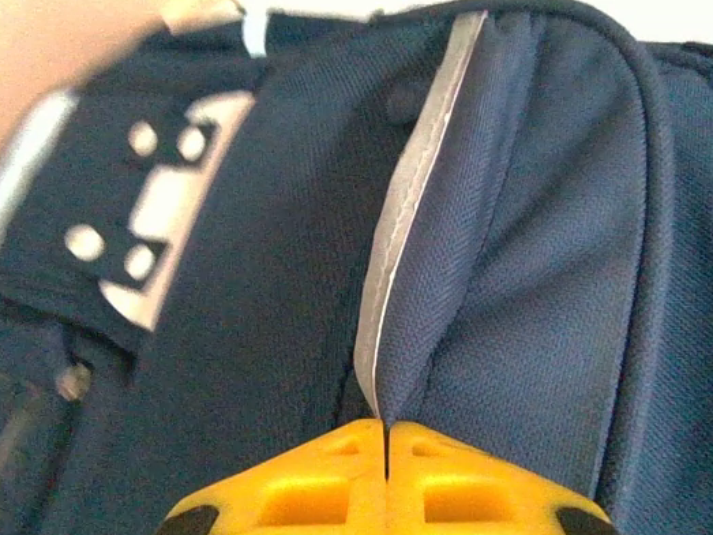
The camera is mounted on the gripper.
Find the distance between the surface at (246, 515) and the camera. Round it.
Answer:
About 6 cm.
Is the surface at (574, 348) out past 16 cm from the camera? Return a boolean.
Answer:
false
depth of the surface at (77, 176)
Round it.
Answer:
30 cm, roughly.
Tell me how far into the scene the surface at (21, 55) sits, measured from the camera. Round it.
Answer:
Roughly 35 cm.
